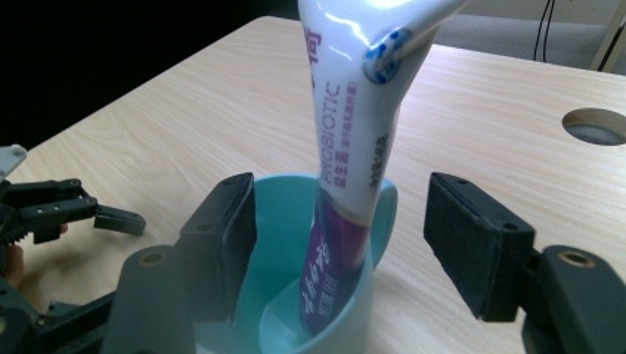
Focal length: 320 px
camera to the spot at (566, 73) distance pls
Measure in centimetres. Answer: 32.2 cm.
camera to the tube near (353, 148) distance pls
Measure in centimetres. Answer: 7.9 cm.
camera to the spot at (459, 188) distance pls
Measure in centimetres. Answer: 9.0 cm.
